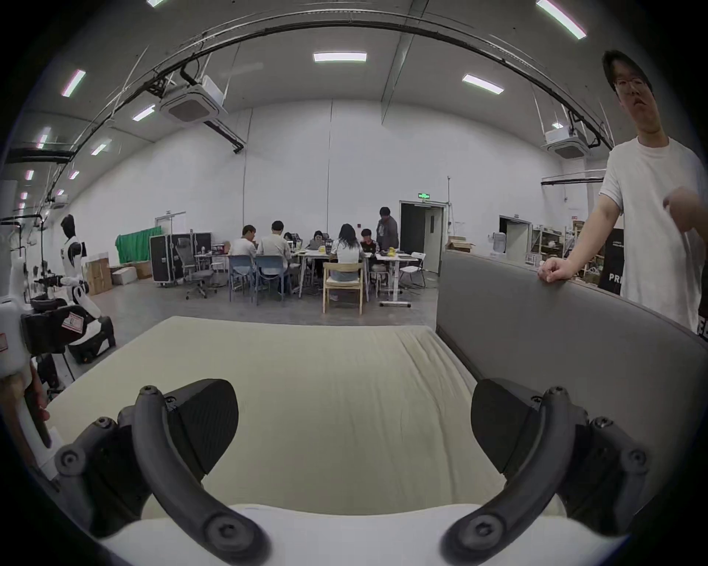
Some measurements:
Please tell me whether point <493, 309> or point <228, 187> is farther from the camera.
point <228, 187>
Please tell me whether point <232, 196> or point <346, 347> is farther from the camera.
point <232, 196>
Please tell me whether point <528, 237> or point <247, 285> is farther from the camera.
point <528, 237>
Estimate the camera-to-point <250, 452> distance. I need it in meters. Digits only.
0.43
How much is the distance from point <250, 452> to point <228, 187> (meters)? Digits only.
7.03
